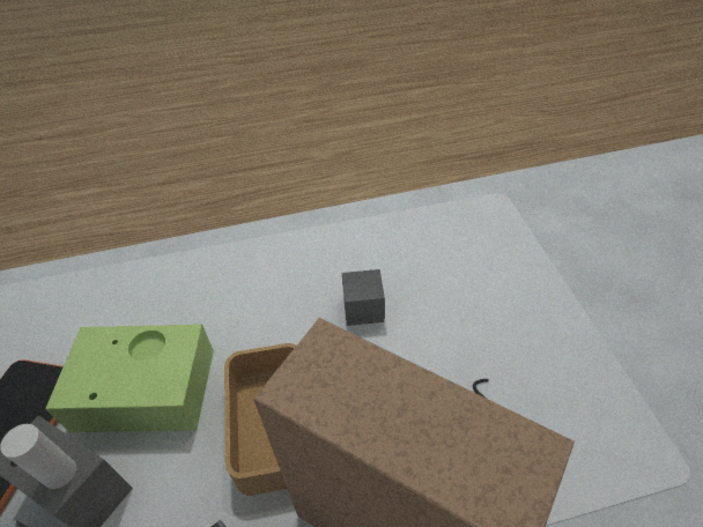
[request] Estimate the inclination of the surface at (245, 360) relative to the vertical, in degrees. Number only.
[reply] 1
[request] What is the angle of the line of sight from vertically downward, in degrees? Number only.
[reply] 43
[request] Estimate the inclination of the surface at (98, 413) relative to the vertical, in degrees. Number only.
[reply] 1
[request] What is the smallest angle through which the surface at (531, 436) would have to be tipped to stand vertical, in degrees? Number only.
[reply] 90
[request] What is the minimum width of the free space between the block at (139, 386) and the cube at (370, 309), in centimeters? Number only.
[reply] 12.8
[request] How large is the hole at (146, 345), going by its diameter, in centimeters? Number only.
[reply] 3.1
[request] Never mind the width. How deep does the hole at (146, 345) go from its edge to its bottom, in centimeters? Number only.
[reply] 0.8
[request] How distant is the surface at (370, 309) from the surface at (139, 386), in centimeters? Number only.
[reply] 20.8
